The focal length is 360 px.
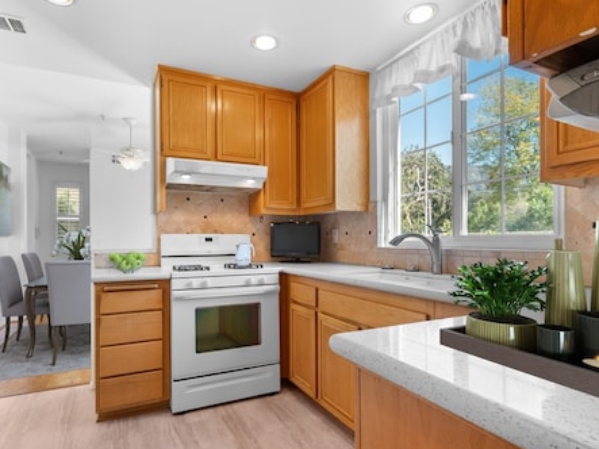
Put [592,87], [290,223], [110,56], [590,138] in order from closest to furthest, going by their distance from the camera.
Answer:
[592,87] → [590,138] → [110,56] → [290,223]

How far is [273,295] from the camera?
256 centimetres

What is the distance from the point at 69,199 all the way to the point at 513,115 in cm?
688

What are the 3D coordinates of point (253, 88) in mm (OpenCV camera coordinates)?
(-400, -1136, 2986)

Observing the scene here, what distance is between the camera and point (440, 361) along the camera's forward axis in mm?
642

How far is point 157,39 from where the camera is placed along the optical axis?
224 cm

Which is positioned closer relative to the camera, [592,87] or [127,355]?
[592,87]

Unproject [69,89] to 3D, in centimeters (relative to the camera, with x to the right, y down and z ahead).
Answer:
(-210, -122, 308)

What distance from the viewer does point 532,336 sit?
68 centimetres

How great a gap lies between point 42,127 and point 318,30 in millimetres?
3952

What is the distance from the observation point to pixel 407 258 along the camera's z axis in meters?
2.46

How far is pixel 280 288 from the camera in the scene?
8.78 ft

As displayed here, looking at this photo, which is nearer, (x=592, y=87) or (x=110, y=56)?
(x=592, y=87)

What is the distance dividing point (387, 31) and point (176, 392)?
263 cm

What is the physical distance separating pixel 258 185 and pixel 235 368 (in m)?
1.41

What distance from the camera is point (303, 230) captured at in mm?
3127

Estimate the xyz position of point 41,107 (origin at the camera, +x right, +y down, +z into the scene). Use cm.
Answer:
(-273, -123, 355)

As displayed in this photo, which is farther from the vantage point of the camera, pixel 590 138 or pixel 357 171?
pixel 357 171

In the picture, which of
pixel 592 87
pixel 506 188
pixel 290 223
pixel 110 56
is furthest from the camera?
pixel 290 223

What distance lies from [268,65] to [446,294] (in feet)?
6.78

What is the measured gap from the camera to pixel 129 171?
396cm

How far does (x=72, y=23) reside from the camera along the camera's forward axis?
2.02 m

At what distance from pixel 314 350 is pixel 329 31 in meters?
2.02
